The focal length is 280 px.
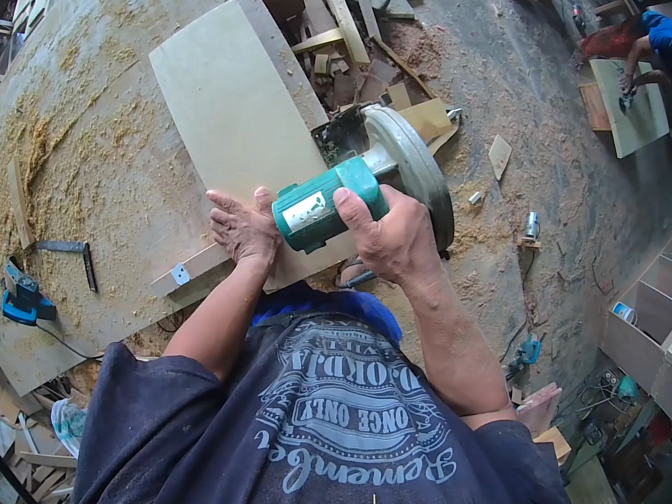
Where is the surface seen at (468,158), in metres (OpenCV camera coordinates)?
(0.638, -0.452, 1.204)

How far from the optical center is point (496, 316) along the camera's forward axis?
145.7 centimetres

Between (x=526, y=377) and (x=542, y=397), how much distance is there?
23.4 cm

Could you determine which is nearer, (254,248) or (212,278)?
(254,248)

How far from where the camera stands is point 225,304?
334 mm

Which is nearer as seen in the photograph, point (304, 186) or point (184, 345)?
point (184, 345)

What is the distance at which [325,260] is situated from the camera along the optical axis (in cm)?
48.7

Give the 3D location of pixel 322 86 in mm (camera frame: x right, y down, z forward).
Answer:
(-53, -662, 994)

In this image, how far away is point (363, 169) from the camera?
283 millimetres

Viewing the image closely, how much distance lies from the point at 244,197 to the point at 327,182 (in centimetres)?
17.2

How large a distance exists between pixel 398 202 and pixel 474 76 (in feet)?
4.911

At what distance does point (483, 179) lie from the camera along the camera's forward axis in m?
1.219

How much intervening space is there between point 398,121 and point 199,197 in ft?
1.244

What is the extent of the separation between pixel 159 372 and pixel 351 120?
41.8 cm

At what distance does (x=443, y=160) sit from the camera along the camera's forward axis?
1194mm

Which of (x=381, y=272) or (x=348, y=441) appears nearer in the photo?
(x=348, y=441)

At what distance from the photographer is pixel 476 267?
133.5cm

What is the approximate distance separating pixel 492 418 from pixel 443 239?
0.755 feet

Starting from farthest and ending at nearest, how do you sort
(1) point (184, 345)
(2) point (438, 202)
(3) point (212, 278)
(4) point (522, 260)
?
(4) point (522, 260), (3) point (212, 278), (2) point (438, 202), (1) point (184, 345)

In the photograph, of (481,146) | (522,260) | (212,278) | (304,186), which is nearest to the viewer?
(304,186)

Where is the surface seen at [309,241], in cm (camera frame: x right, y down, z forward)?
(-3.5, -1.4, 37.7)

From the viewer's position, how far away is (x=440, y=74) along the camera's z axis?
1.096 meters

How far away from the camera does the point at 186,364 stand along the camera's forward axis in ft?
0.785
